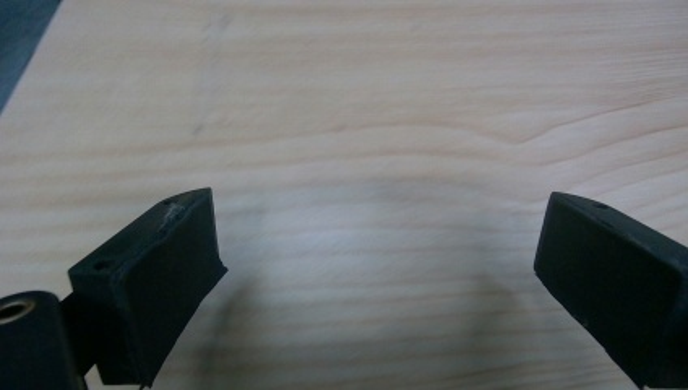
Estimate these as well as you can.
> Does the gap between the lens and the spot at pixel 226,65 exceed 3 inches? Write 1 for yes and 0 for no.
1
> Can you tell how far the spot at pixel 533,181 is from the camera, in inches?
~4.8 inches.
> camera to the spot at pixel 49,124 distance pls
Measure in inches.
~5.5 inches.
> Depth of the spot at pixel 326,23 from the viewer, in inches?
~6.6 inches.
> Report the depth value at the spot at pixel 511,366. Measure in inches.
~3.7 inches.
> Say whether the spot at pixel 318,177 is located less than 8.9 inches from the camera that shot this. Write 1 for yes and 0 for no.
1
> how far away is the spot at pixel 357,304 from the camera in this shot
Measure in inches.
~4.1 inches.
